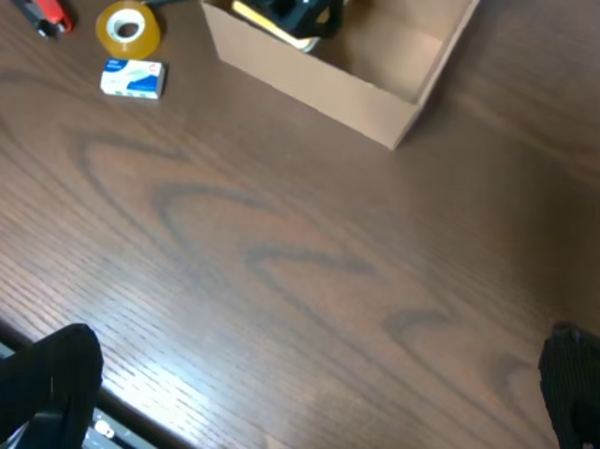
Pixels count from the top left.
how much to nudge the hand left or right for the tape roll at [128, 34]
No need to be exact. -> The left/right gap between the gripper fingers and the tape roll at [128, 34] measures 18 cm to the left.
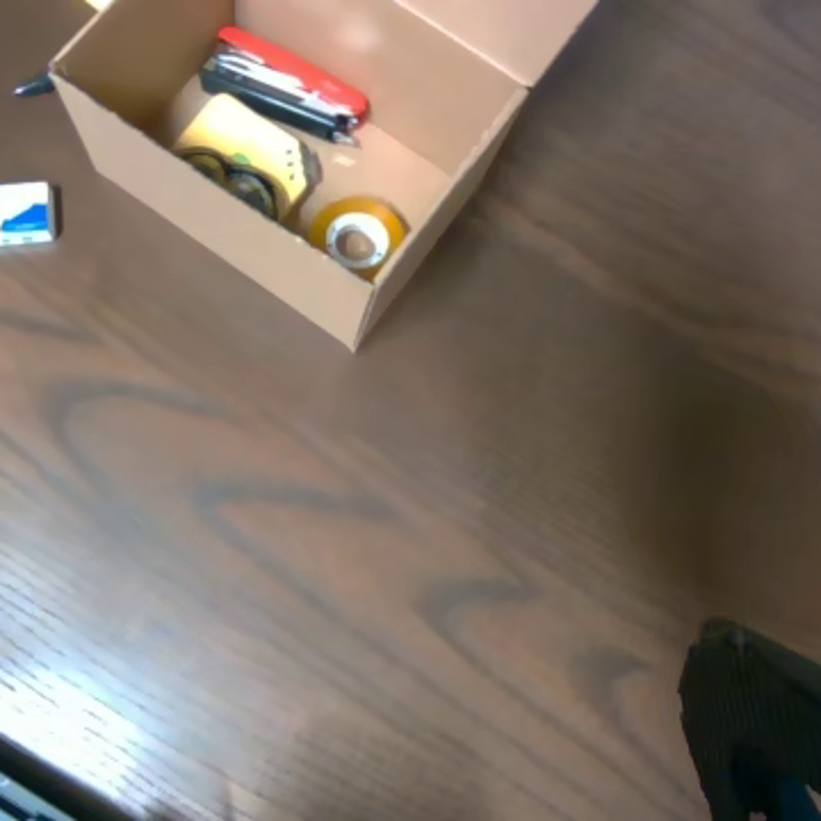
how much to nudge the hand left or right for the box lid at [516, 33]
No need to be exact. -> The left/right gap between the gripper fingers and the box lid at [516, 33] measures 10 cm to the right.
